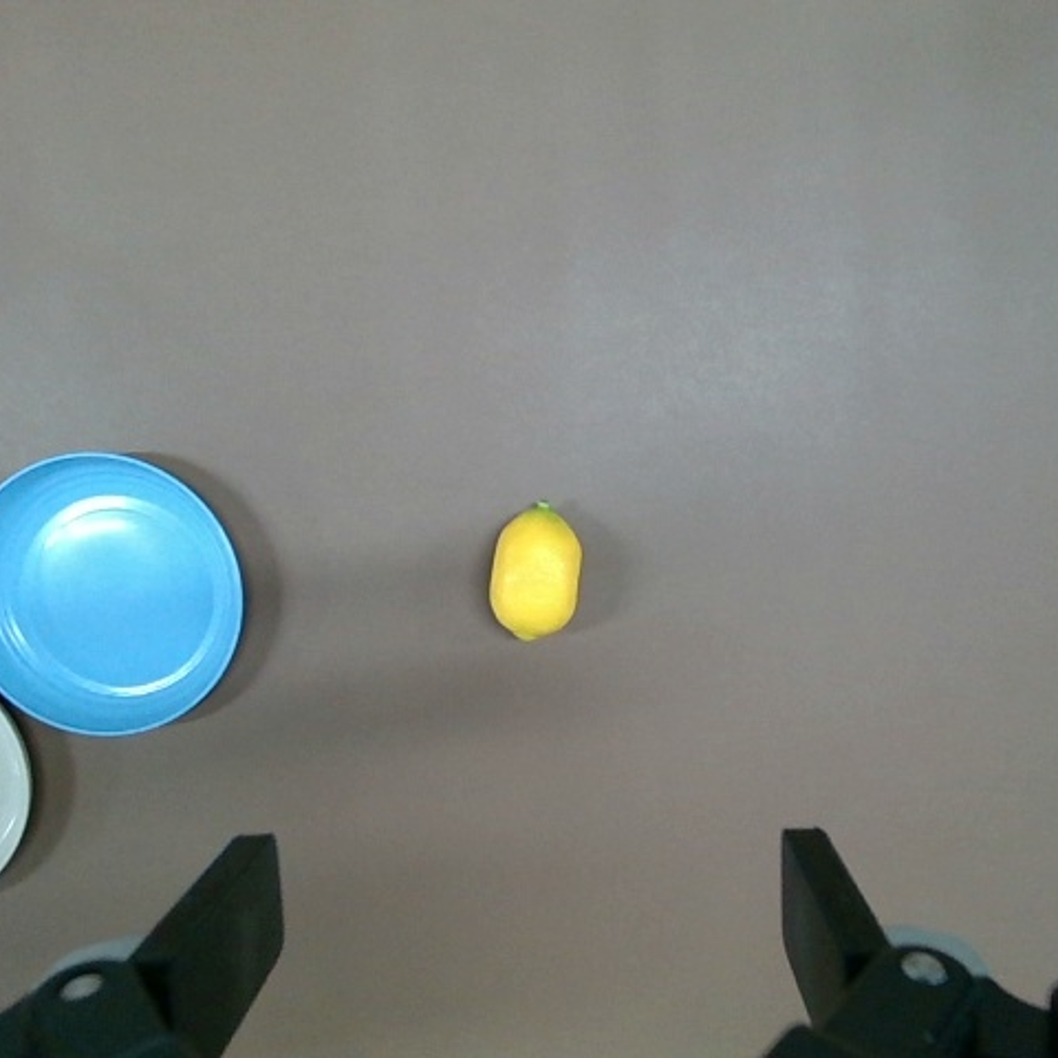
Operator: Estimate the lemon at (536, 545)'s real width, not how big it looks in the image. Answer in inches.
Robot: That'd be about 2.1 inches.
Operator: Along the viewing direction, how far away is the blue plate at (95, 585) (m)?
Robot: That's 0.592 metres.
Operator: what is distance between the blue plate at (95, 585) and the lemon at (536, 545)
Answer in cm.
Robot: My estimate is 31.7 centimetres.
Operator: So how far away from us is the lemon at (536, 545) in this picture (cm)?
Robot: 54.1 centimetres, roughly.
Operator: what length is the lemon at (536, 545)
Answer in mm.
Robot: 92 millimetres.
